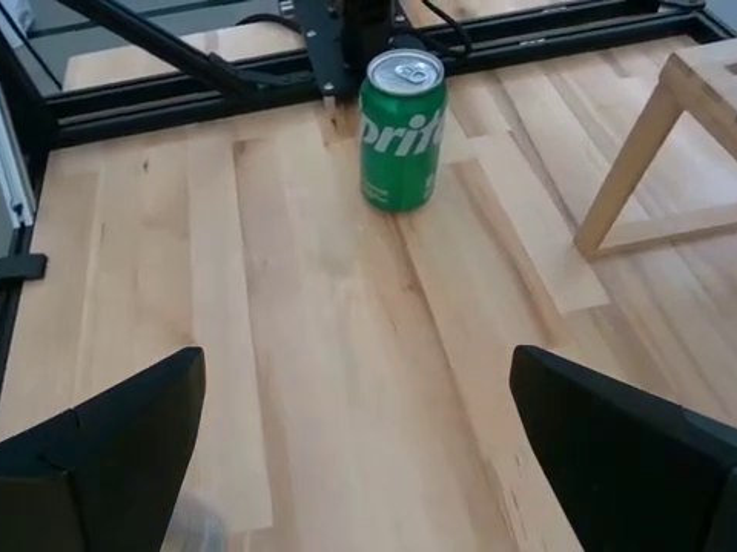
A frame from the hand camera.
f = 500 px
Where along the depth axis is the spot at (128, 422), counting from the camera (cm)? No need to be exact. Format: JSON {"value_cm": 7}
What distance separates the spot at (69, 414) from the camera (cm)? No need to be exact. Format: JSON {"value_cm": 7}
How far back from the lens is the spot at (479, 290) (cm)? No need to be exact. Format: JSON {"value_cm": 40}
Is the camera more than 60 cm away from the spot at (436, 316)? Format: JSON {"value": false}
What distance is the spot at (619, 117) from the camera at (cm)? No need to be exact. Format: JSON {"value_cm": 52}
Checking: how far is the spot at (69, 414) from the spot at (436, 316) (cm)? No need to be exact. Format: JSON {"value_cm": 33}
